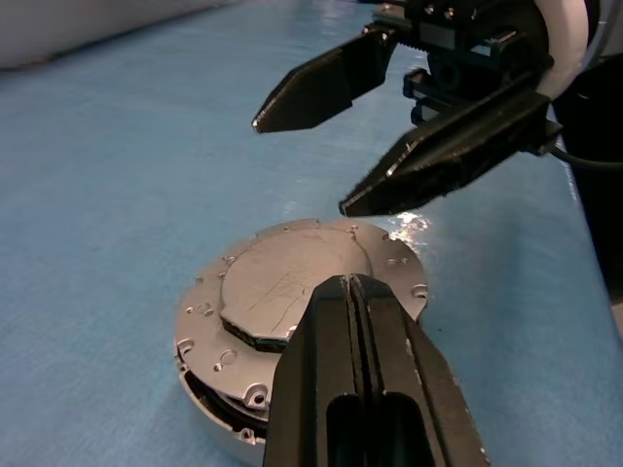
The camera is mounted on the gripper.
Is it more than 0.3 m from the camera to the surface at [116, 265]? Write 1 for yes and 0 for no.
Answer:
0
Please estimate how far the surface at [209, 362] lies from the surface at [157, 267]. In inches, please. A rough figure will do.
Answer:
Estimated: 4 in.
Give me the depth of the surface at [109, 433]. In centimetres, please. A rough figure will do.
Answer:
It's 15 cm away.
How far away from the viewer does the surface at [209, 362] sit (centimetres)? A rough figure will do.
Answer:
Close to 12 cm.
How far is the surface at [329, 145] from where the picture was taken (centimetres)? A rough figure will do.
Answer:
31 cm or so.
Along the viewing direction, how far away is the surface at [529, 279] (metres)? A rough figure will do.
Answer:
It's about 0.21 m away.
